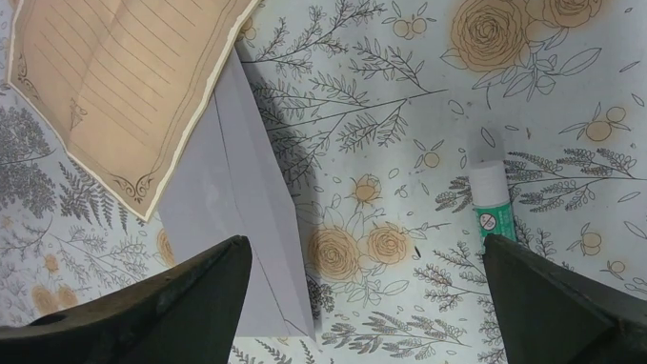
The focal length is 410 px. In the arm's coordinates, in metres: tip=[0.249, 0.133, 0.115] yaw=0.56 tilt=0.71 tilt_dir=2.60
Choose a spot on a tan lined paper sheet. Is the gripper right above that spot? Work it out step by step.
Tan lined paper sheet: at (125, 30)
Spot straight below the gripper: (435, 181)
Error right in the picture ≈ -0.226 m
Error up in the picture ≈ 0.097 m
Picture right, in the arm's axes = (cos(yaw), sin(yaw)) = (cos(0.56), sin(0.56)) = (0.847, 0.531)
Picture up, in the arm's axes = (-sin(yaw), cos(yaw)) = (-0.531, 0.847)
Move = error right · picture right + error up · picture up = -0.226 · (0.847, 0.531) + 0.097 · (-0.531, 0.847) = (-0.243, -0.038) m
New position = tip + move = (0.249, 0.133) + (-0.243, -0.038) = (0.006, 0.095) m
Distance to move = √((-0.243)² + (-0.038)²) = 0.246 m
Lined up (within 0.02 m)? 0.246 ≥ 0.02, so no
